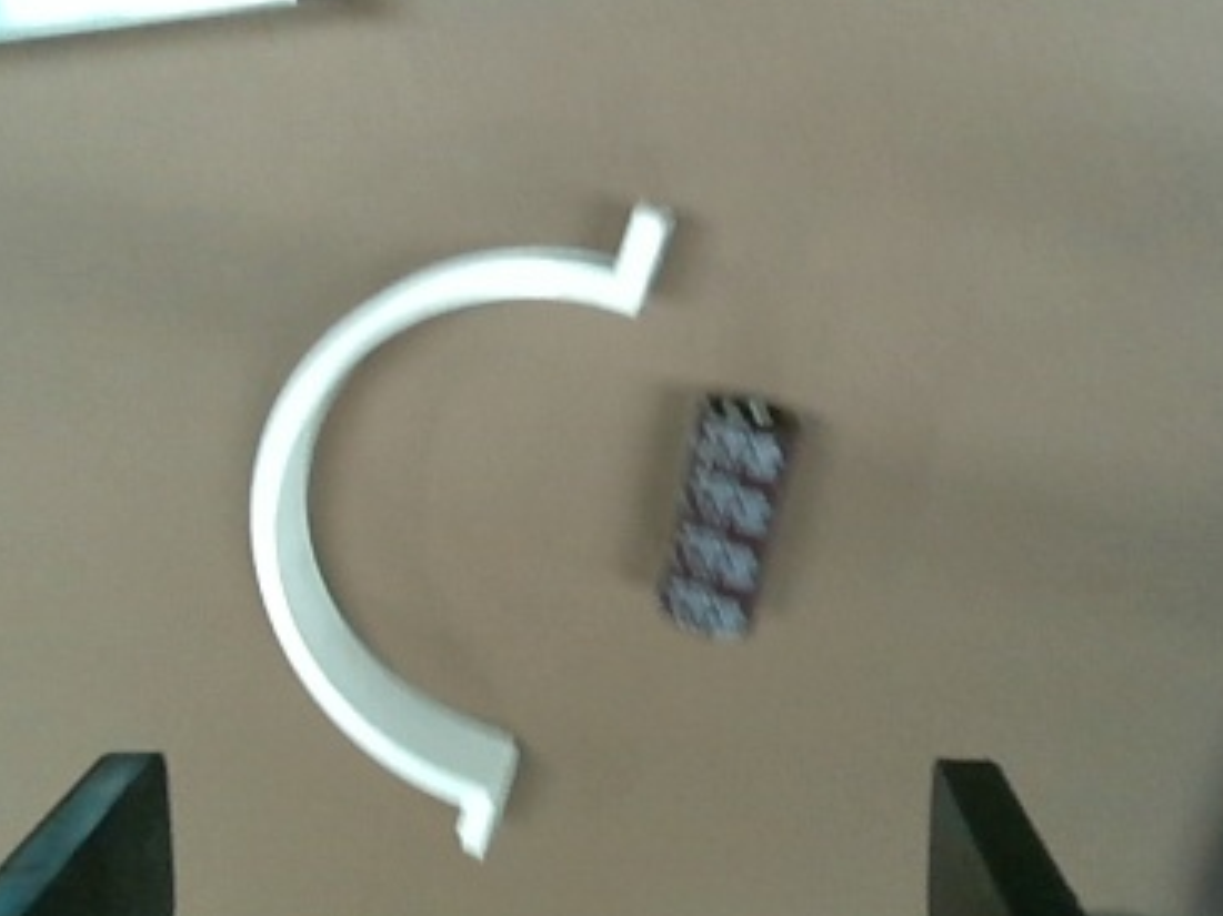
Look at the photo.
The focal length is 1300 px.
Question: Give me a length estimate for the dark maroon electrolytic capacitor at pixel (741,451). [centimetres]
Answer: 6.6cm

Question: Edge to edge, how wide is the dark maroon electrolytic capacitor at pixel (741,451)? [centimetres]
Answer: 2.6cm

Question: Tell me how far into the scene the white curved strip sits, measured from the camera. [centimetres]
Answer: 38.5cm

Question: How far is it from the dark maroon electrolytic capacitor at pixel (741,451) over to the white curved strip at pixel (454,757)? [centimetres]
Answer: 13.4cm

